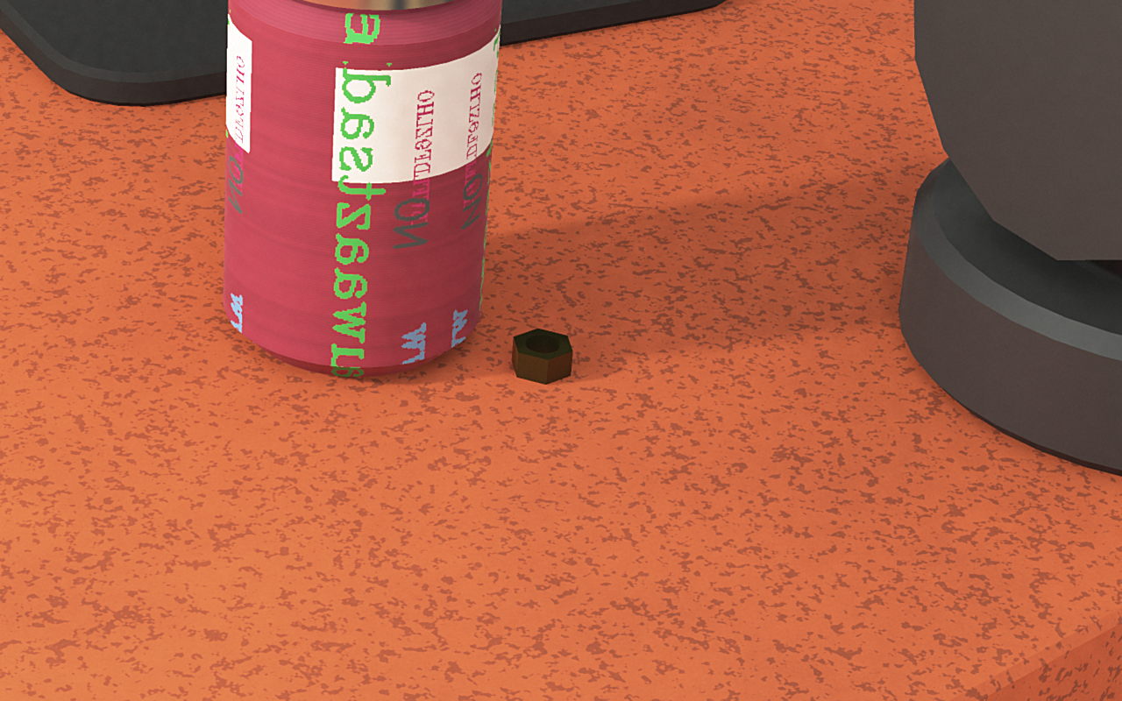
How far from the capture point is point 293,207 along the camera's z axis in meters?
0.660

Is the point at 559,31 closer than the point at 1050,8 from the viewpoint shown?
No

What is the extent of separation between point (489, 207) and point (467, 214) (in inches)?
3.57

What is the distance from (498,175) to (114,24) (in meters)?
0.122

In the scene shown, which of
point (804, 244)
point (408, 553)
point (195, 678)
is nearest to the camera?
point (195, 678)

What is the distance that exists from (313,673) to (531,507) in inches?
3.03

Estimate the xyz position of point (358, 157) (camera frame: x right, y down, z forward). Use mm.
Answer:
(-44, -42, 651)

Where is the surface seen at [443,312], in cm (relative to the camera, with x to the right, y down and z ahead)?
(-2.7, -0.9, 68.0)

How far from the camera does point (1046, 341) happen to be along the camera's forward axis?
662 millimetres

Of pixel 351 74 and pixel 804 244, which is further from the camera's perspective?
pixel 804 244

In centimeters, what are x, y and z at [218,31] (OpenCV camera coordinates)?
(-9.4, -8.8, 82.2)

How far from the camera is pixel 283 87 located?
0.647 meters

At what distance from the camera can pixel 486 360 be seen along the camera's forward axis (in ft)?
2.284

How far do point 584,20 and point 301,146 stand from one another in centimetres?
22.3

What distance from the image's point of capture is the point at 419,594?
2.007ft

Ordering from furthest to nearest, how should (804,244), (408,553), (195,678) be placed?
(804,244), (408,553), (195,678)

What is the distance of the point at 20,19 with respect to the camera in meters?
0.821

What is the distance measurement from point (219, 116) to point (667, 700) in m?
0.273

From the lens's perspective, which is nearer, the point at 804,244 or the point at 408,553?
the point at 408,553

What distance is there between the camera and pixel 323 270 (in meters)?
0.665

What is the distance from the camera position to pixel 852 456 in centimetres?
67.1

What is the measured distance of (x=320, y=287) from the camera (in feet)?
2.190

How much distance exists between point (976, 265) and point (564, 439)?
10.2cm
